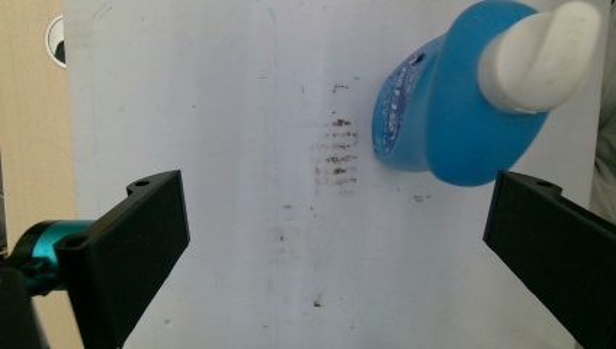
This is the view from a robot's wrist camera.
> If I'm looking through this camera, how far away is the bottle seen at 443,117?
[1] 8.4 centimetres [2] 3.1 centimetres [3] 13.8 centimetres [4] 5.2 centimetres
[3] 13.8 centimetres
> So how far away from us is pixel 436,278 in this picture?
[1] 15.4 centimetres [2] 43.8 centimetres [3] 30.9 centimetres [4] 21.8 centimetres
[3] 30.9 centimetres
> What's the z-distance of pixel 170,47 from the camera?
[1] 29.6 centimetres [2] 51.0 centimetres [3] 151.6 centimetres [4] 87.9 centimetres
[1] 29.6 centimetres
